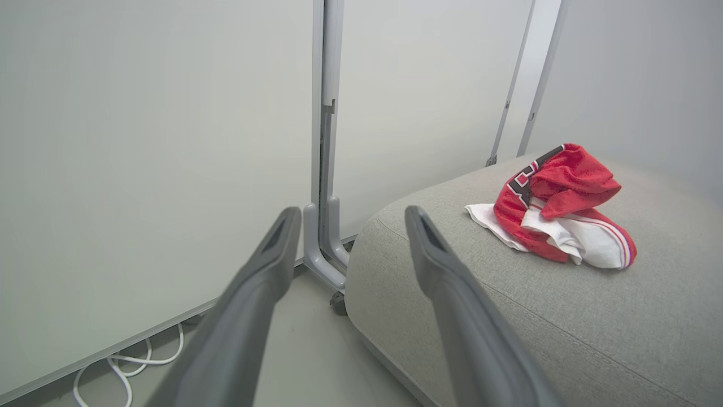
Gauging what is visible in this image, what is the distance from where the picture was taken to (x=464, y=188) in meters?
0.59

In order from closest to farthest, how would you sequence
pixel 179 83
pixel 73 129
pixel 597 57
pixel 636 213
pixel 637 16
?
pixel 73 129 < pixel 179 83 < pixel 636 213 < pixel 637 16 < pixel 597 57

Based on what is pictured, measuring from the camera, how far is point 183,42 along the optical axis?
1.392ft

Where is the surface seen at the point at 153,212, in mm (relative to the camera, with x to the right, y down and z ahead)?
(-369, 30, 479)

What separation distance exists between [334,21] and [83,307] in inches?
28.48

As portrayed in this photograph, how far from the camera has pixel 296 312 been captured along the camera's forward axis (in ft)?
2.32

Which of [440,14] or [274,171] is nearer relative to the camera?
[274,171]

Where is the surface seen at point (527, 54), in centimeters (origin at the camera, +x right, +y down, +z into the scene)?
(78.3, -67.0, 128.5)

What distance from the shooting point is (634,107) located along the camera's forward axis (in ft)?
3.35

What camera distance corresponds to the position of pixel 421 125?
95.8 centimetres

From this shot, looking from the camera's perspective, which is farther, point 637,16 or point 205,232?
point 637,16

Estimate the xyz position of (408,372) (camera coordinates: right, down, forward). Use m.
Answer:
(0.075, 0.289, 0.447)

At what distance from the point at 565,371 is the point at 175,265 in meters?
0.64

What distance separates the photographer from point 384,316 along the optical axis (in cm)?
46.6

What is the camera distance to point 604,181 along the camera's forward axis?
1.127 feet

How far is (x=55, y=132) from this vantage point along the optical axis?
35.5 centimetres

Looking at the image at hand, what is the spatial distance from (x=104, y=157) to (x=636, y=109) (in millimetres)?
1597

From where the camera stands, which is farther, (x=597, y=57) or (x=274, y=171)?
(x=597, y=57)

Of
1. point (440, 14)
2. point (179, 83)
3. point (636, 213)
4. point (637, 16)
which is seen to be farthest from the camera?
point (637, 16)

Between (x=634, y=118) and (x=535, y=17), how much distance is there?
0.61 metres

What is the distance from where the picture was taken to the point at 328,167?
2.410 ft

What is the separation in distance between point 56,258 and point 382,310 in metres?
0.52

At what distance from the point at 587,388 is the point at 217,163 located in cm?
62.3
